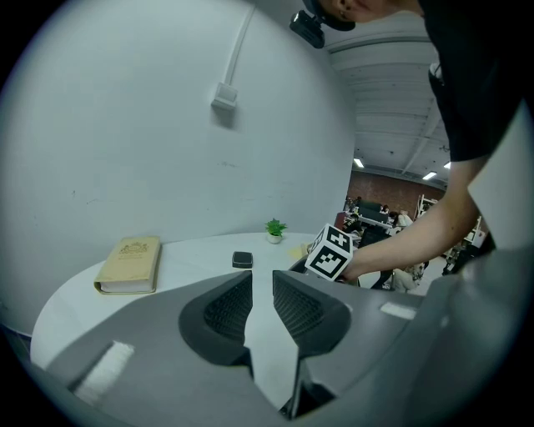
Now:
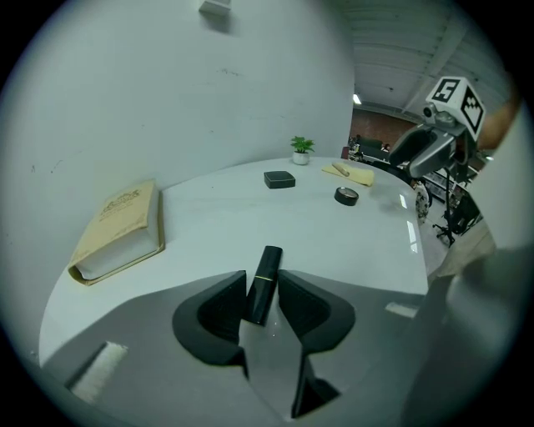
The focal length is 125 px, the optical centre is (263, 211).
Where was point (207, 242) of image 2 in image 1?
hidden
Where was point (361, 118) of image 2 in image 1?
[364, 180]
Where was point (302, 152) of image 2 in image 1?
[273, 234]
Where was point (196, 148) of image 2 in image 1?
[194, 219]
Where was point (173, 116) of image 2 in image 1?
[181, 195]
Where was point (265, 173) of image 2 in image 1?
[235, 253]
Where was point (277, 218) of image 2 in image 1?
hidden
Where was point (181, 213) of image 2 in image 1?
[170, 270]
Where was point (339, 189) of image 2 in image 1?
hidden
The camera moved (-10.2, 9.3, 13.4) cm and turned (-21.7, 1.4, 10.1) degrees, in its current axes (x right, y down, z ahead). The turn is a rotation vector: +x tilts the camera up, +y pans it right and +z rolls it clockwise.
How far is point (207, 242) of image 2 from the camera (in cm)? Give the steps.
Match in image 1: hidden, so can't triangulate
Estimated depth ~ 15.9 cm
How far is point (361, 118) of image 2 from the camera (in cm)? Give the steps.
Match in image 1: (364, 180)
Lens distortion: too large to triangulate
Estimated depth ~ 364.7 cm
